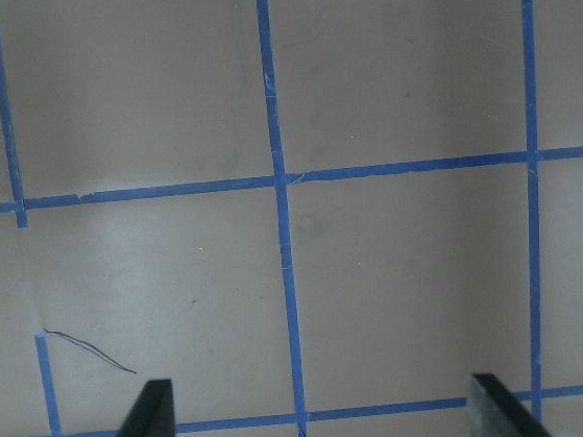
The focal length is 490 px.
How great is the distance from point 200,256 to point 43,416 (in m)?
0.231

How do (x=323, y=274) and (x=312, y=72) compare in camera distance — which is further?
(x=323, y=274)

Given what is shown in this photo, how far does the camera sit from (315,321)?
0.478m

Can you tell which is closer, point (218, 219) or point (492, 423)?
point (492, 423)

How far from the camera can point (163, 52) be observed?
1.423ft

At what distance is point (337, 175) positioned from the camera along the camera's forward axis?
457 millimetres

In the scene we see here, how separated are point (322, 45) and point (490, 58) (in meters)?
0.154

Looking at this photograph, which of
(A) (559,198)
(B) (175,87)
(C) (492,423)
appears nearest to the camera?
(C) (492,423)

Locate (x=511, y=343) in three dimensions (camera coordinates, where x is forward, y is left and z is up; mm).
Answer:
(488, -219, -124)

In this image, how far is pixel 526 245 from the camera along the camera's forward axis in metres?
0.473

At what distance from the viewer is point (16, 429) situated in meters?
0.484

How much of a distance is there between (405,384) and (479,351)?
80 millimetres

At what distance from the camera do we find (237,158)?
45.1 cm

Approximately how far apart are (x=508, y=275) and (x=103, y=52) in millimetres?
435

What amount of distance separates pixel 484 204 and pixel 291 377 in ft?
0.826

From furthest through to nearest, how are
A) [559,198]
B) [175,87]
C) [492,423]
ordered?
1. [559,198]
2. [175,87]
3. [492,423]

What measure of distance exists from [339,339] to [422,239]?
0.127 meters

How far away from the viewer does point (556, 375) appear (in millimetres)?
495

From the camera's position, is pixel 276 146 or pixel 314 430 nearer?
pixel 276 146

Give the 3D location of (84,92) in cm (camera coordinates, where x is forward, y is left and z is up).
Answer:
(43.7, 18.8, 11.5)

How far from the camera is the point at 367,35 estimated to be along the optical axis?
1.438 ft

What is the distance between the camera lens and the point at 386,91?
0.447 m

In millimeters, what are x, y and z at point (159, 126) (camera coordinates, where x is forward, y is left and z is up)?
(444, 122, 85)
